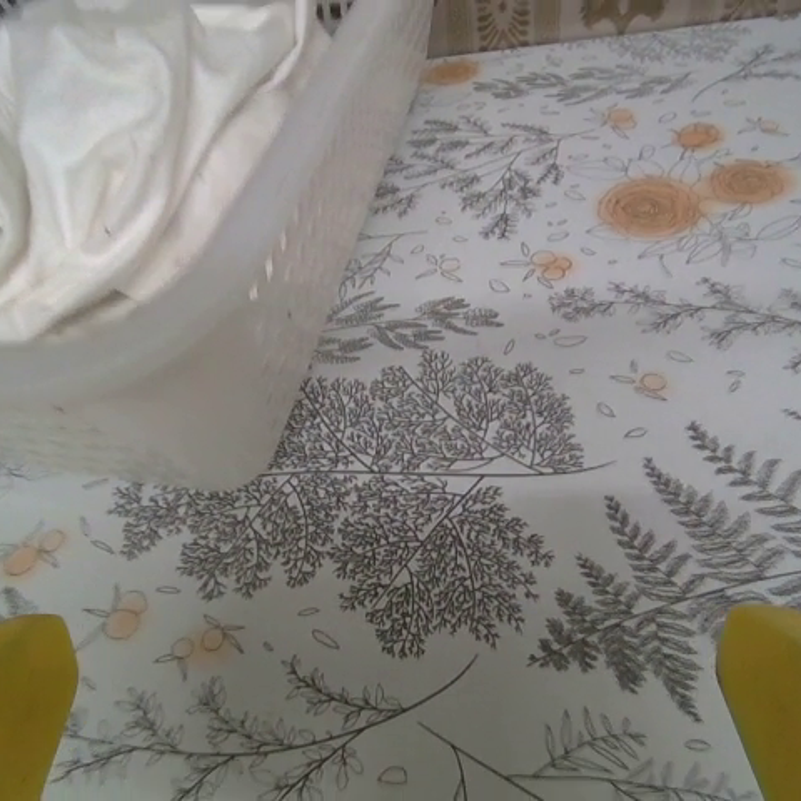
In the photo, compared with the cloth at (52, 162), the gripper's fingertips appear lower.
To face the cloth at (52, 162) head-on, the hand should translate 12.8 cm left and 4.7 cm up.
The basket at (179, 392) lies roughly 7.2 cm from the fingertips.
